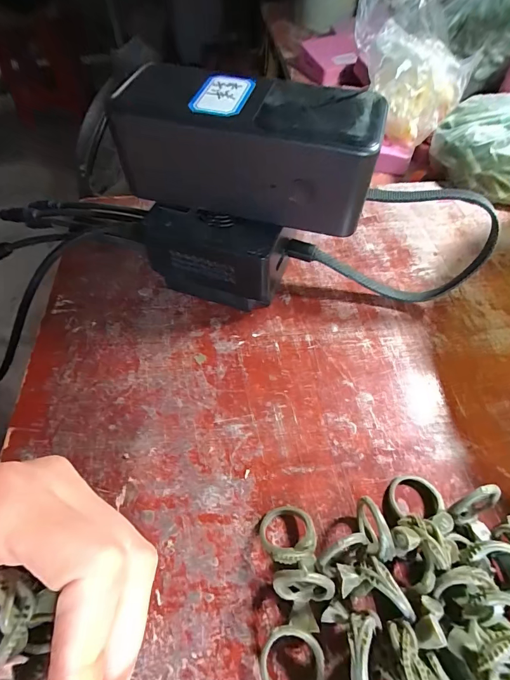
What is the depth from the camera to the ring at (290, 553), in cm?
15.1
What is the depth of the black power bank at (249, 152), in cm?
18.0
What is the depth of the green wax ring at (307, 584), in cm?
13.7
